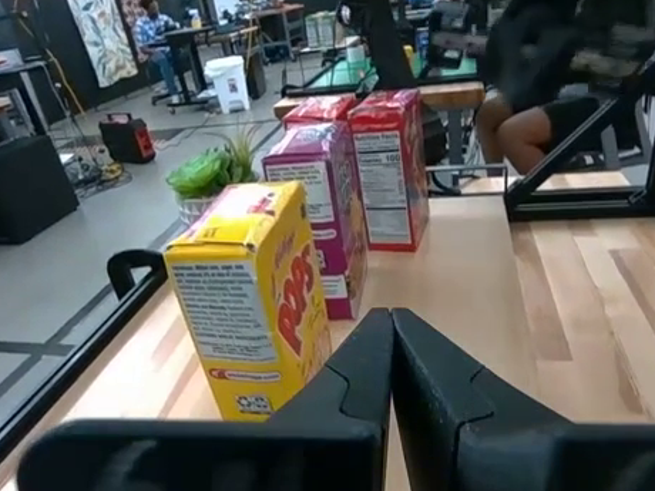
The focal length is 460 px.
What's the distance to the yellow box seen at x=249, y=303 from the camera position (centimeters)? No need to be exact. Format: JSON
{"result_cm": 19}
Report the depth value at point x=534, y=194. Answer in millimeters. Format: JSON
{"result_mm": 729}
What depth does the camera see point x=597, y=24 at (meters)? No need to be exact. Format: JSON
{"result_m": 0.36}
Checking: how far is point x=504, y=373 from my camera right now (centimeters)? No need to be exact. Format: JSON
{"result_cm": 26}
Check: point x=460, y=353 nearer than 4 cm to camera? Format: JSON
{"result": false}
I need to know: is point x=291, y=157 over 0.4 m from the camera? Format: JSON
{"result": false}
